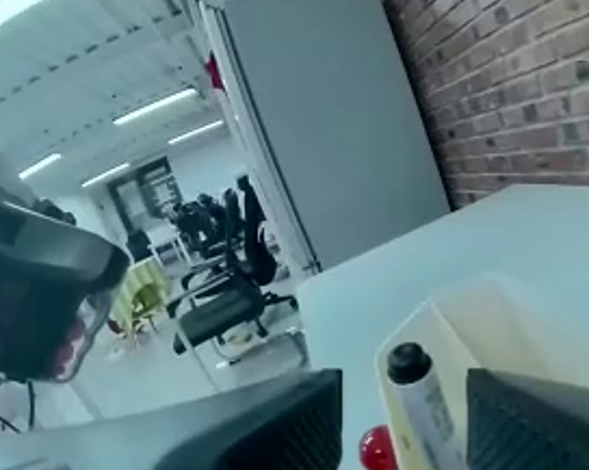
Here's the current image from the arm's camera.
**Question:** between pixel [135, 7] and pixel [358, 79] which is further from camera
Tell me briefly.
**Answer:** Pixel [135, 7] sits farther back.

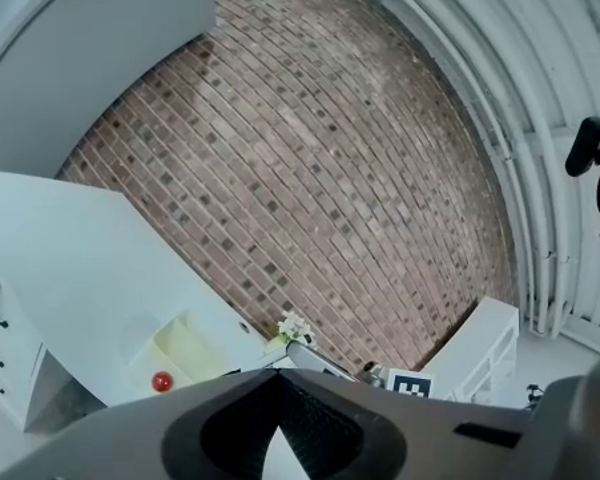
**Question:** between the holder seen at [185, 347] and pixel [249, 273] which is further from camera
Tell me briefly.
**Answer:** Pixel [249, 273] sits farther back.

